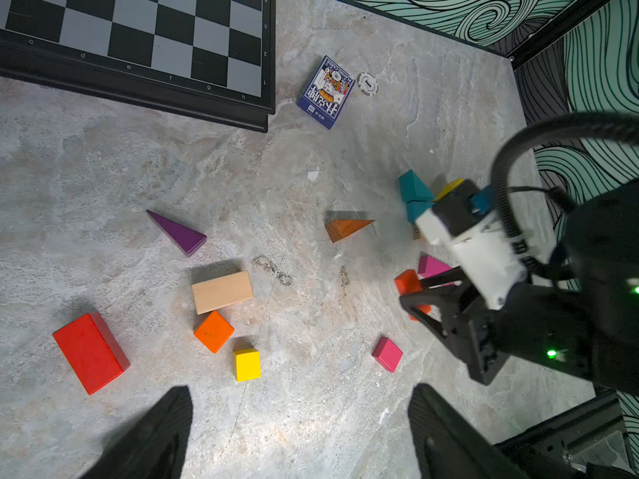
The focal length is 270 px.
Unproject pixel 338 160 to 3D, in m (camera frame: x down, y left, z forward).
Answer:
(-0.108, -0.026, 0.402)

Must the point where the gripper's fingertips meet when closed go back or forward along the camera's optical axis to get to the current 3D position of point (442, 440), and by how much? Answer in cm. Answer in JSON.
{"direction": "back", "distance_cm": 1.9}

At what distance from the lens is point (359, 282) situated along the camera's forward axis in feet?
1.236

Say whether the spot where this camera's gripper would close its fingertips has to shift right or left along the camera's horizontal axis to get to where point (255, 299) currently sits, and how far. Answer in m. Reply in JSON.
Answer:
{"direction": "left", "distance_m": 0.069}

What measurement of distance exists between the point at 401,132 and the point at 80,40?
43.3 centimetres

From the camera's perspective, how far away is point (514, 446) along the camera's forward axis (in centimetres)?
43.3

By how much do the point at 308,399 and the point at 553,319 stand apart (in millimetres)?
244

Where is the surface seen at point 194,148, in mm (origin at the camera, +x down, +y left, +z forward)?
(-103, 152, 314)

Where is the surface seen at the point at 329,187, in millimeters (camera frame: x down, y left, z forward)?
(-69, -12, 386)

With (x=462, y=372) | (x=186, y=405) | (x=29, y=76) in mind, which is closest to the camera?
(x=186, y=405)

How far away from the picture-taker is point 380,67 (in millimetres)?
480

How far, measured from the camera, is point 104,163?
27.0 centimetres

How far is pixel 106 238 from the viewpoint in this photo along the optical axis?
0.258 m

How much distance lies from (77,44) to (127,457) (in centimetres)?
35.2

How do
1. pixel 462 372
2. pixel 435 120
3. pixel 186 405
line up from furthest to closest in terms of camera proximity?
pixel 435 120, pixel 462 372, pixel 186 405

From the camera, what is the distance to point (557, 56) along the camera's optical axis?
2.116 feet

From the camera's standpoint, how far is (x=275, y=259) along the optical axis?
0.331 m

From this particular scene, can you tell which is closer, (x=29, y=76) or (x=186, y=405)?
(x=186, y=405)

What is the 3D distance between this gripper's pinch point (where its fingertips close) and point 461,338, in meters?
0.197

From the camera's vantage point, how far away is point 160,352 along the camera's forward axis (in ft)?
0.850

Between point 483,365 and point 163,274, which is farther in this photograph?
point 163,274

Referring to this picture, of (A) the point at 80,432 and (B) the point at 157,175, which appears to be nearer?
(A) the point at 80,432

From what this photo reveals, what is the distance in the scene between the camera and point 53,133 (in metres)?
0.255

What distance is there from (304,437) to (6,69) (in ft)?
1.560

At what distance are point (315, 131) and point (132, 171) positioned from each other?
0.241 meters

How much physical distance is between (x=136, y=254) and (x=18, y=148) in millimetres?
145

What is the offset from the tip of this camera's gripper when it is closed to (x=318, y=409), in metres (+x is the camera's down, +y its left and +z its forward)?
(0.137, -0.005, 0.223)
